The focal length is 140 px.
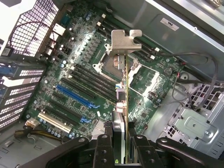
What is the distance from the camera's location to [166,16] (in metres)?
0.206

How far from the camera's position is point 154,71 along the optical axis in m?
0.337

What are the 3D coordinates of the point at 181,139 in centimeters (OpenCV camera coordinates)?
(15.8, 12.1, 30.9)

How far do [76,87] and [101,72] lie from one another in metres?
0.069

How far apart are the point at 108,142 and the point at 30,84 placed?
0.869ft

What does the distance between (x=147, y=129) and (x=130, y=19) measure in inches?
10.89

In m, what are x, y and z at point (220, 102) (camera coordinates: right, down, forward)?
(0.219, 0.035, 0.272)

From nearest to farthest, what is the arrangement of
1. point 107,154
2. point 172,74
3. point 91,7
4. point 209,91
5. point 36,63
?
point 107,154
point 209,91
point 36,63
point 91,7
point 172,74

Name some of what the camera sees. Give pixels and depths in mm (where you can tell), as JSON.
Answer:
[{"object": "gpu", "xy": [125, 87]}, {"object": "motherboard", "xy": [81, 80], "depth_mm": 332}]

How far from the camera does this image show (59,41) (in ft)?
1.030

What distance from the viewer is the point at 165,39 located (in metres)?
0.283

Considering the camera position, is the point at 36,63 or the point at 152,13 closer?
the point at 152,13

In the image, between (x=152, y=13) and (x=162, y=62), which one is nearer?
(x=152, y=13)

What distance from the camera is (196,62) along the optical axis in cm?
29.3

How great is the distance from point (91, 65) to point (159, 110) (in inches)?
8.37

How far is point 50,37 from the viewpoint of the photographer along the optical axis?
0.970 feet

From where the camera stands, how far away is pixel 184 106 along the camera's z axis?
28.1cm

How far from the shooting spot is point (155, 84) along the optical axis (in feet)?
0.943
